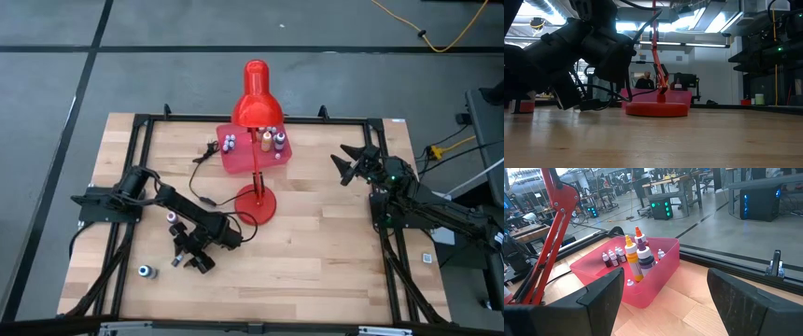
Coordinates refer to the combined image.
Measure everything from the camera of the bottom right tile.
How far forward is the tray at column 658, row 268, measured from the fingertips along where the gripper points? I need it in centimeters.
I'd say 17.9 centimeters.

